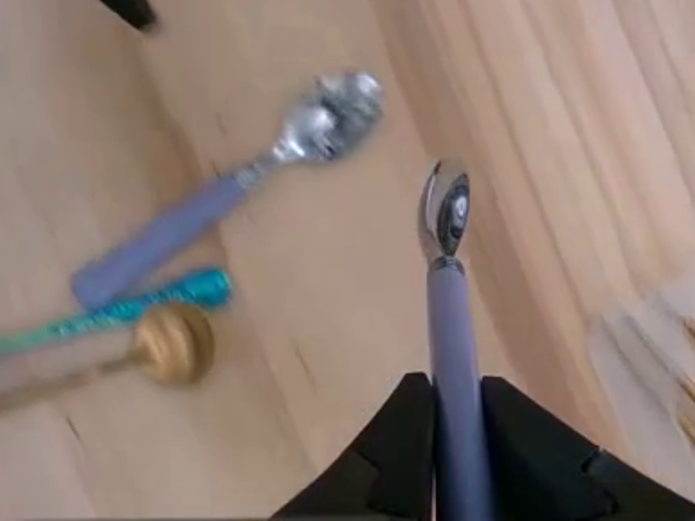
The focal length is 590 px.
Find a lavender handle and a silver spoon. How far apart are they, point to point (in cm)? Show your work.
Lavender handle: pixel (110, 274), depth ≈ 25.3 cm
Silver spoon: pixel (330, 121), depth ≈ 27.1 cm
Gap across the image ≈ 11.7 cm
Depth gap = 27.1 - 25.3 = 1.8 cm
Distance = √(gap across the image² + depth gap²) = √(11.7² + 1.8²) = 11.8 cm
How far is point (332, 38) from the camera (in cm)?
29.2
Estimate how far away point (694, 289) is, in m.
0.34
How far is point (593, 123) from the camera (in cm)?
32.8
